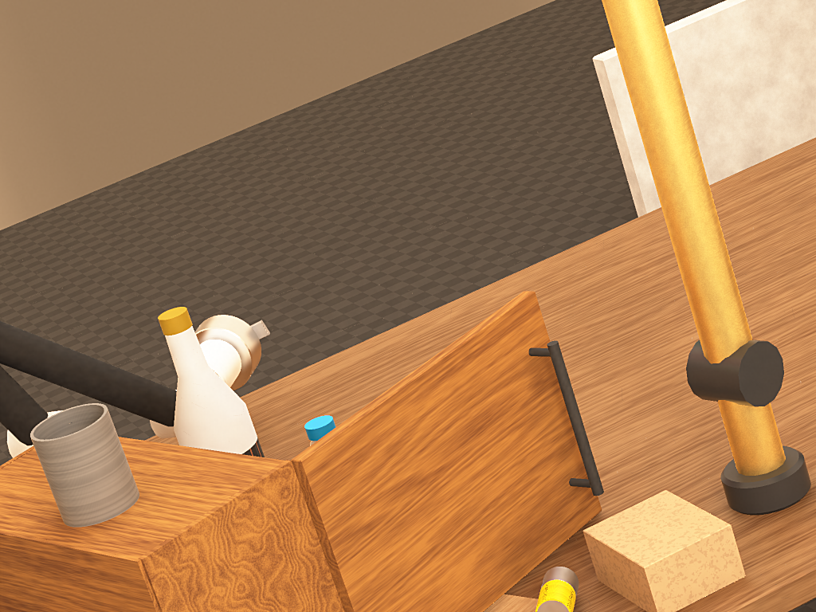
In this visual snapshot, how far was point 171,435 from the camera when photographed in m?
2.68

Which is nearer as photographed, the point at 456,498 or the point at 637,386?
the point at 456,498

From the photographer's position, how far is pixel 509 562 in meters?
2.28

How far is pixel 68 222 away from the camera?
6.50 metres

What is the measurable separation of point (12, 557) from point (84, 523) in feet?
0.30

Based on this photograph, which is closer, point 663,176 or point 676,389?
point 663,176

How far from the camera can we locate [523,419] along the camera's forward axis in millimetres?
2293

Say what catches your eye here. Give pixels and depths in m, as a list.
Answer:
- mug (84, 464): 2.074 m
- battery (558, 590): 2.184 m

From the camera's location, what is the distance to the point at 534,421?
2.31 meters

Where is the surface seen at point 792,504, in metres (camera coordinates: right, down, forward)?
(0.360, 0.186, 2.271)

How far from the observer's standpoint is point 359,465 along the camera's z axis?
213.6 cm

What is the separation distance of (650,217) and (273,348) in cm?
199.0

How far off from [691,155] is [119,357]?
326.3 cm

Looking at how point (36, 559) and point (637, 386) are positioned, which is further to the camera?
point (637, 386)

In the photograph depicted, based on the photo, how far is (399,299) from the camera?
5.10 meters

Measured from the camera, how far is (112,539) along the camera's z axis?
2.05 meters

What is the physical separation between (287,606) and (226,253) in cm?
373.0

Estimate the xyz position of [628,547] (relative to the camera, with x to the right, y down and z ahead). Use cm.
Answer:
(19.8, 21.6, 217.4)
